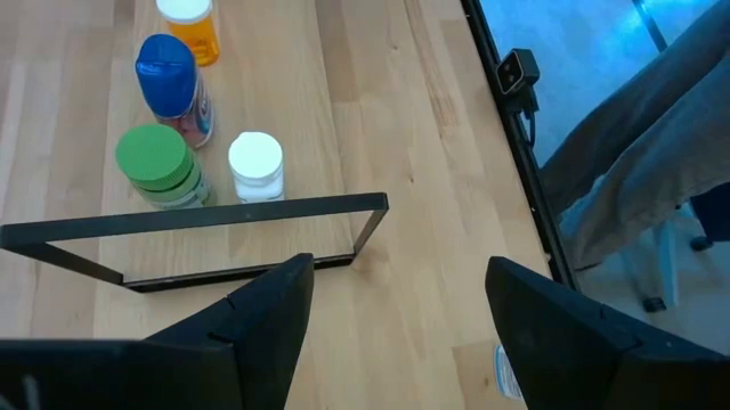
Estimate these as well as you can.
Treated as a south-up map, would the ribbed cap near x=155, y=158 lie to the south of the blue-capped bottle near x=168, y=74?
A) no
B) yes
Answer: A
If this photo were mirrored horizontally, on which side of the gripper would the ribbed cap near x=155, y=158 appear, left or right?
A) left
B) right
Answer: B
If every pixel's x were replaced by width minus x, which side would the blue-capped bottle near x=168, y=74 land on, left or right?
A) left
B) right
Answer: B
